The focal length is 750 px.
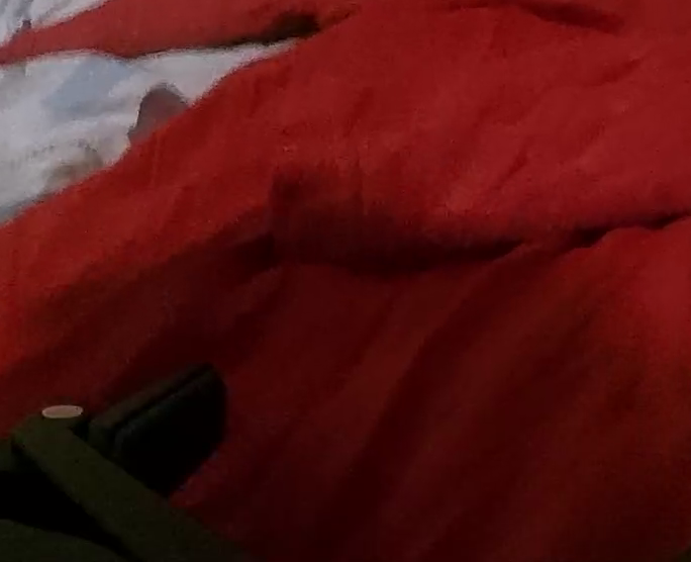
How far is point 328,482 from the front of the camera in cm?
14.7

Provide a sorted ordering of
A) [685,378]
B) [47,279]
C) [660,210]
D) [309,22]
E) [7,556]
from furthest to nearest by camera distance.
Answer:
[309,22], [47,279], [660,210], [685,378], [7,556]

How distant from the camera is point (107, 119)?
342 millimetres

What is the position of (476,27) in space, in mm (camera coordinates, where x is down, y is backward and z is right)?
(-109, -311, 55)

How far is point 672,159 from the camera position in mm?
197

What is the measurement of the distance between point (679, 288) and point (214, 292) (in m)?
0.12

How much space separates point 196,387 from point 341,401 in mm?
49

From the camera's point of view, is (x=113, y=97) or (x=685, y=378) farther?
(x=113, y=97)

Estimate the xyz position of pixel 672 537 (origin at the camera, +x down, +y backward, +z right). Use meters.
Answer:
(0.048, -0.123, 0.057)

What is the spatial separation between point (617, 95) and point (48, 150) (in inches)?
9.70

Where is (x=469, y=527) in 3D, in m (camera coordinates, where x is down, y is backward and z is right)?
(0.046, -0.133, 0.021)

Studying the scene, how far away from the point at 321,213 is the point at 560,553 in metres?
0.11

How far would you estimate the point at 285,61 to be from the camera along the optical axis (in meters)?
0.32

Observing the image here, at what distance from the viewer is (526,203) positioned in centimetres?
19.5

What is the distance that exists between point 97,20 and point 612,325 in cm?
40.9

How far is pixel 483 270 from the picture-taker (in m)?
0.19

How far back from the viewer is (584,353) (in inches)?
6.07

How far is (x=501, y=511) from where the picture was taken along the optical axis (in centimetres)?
13.3

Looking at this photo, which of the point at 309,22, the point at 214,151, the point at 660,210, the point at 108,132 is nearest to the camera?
the point at 660,210

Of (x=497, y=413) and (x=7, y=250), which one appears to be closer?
(x=497, y=413)

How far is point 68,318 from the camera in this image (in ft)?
0.68

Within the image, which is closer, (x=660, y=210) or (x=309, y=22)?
(x=660, y=210)

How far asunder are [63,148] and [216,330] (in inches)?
6.83
